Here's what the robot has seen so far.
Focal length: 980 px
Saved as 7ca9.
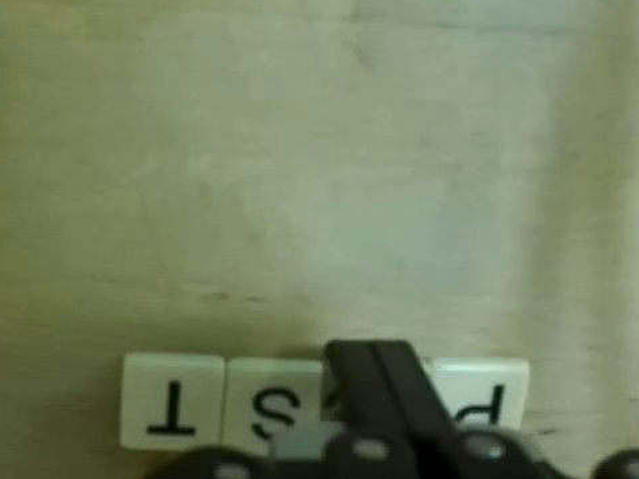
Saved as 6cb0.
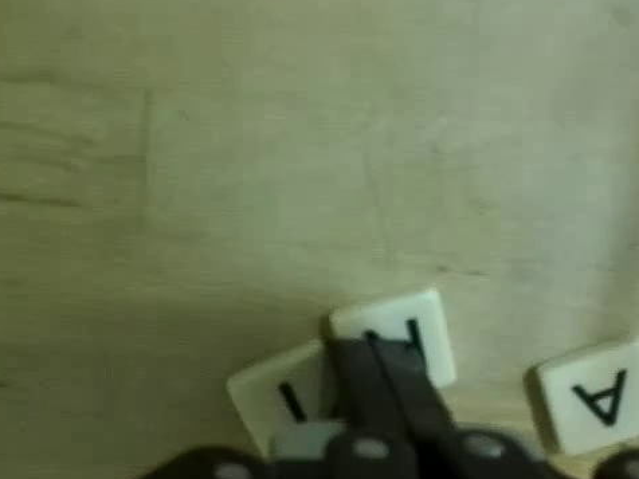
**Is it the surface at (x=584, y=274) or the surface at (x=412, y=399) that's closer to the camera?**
surface at (x=412, y=399)

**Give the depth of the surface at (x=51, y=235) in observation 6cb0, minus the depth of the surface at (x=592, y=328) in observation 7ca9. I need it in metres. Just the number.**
-0.030

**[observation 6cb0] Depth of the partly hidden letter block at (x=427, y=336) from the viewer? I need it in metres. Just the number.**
0.176

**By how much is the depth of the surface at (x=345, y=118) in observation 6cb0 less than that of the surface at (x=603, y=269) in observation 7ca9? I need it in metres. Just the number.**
0.026

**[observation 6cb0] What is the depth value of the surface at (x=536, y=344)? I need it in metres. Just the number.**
0.180

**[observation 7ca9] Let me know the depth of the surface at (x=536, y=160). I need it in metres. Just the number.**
0.177

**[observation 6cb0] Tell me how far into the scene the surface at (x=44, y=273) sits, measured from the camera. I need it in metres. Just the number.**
0.163

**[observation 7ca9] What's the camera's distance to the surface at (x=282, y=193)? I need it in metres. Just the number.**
0.171

